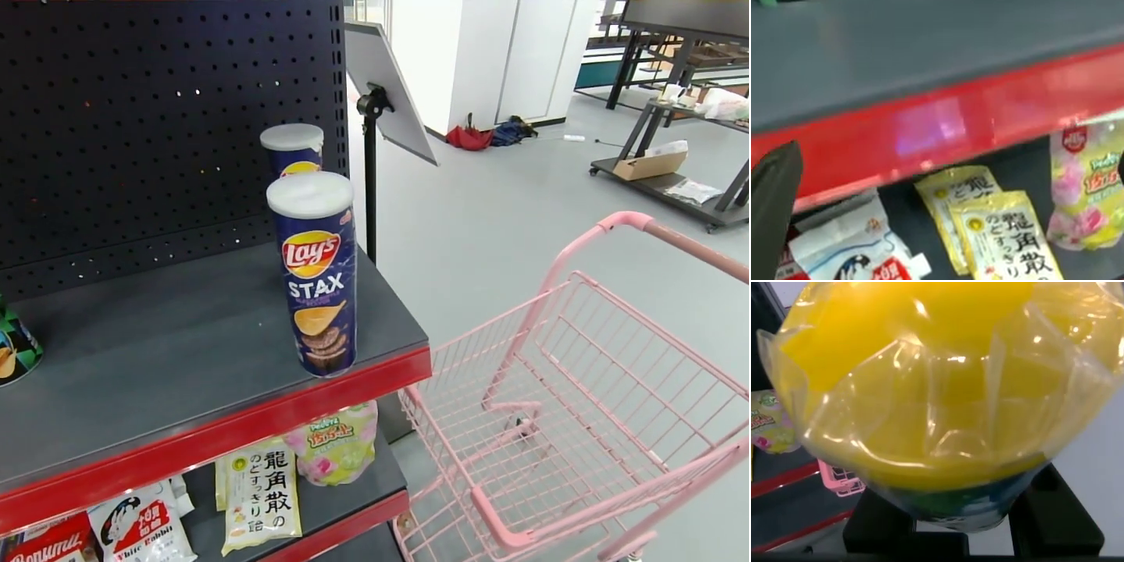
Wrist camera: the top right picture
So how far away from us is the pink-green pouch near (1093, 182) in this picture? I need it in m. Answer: roughly 0.563 m
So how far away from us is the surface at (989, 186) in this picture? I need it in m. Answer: roughly 0.693 m
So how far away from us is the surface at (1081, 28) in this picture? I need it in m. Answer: roughly 0.264 m
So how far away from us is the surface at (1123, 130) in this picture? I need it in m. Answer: roughly 0.555 m
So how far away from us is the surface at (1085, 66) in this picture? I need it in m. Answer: roughly 0.249 m
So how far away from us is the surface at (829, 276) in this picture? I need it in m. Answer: roughly 0.533 m
